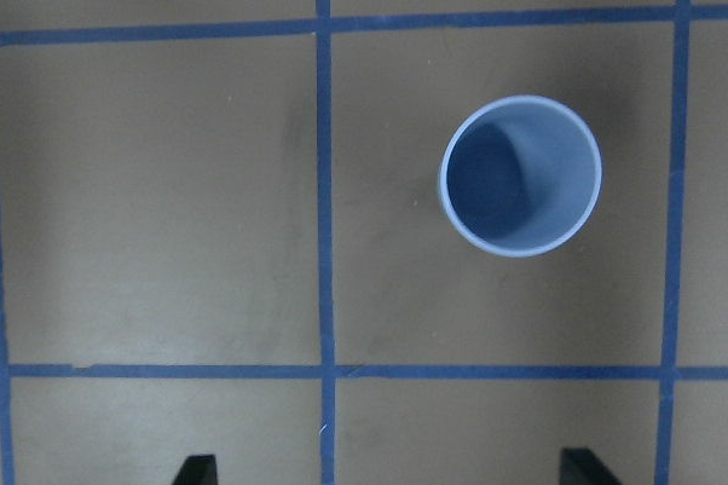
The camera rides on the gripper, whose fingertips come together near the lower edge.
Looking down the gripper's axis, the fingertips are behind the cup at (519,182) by 0.227 meters.
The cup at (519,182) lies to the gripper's right.
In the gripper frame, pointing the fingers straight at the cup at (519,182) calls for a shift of 0.106 meters to the right and 0.091 meters up.
